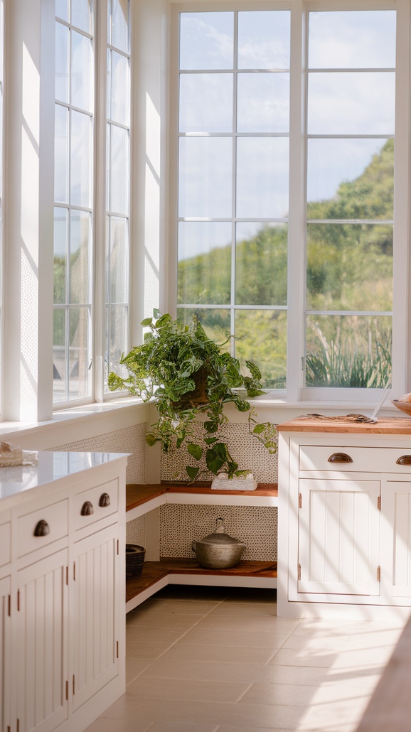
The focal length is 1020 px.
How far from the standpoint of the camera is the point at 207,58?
19.0 ft

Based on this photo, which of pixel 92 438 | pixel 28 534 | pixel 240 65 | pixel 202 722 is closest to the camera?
pixel 28 534

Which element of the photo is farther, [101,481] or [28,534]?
[101,481]

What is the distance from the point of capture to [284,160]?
5719 mm

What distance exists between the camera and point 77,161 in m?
4.95

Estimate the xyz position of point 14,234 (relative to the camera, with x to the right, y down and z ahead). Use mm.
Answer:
(-796, -550, 4277)

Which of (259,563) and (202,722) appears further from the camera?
(259,563)

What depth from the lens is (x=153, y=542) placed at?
5806 mm

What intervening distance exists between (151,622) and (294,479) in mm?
990

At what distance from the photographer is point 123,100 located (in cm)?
559

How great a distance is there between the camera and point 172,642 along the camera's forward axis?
15.2ft

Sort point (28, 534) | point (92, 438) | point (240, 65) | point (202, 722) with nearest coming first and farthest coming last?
1. point (28, 534)
2. point (202, 722)
3. point (92, 438)
4. point (240, 65)

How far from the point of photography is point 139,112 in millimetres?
5731

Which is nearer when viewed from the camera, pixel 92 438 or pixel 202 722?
pixel 202 722

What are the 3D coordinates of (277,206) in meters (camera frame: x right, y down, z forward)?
(0.41, -0.90, 5.74)

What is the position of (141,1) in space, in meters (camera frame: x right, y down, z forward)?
(-0.35, -2.03, 5.70)

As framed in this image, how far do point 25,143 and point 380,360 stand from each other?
93.7 inches

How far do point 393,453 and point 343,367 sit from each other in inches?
33.4

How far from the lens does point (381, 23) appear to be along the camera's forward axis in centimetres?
560

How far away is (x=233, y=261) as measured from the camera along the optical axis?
5.78 m

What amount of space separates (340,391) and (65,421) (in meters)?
1.85

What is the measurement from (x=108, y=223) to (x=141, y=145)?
24.3 inches

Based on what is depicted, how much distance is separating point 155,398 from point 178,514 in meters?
0.74
